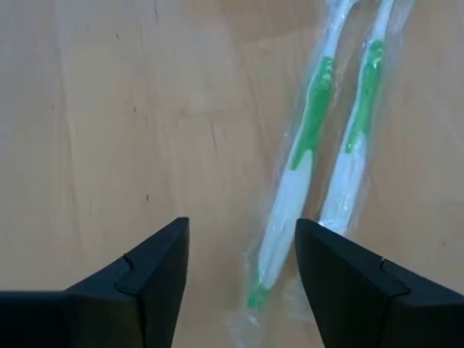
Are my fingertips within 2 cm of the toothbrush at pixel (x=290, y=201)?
No.
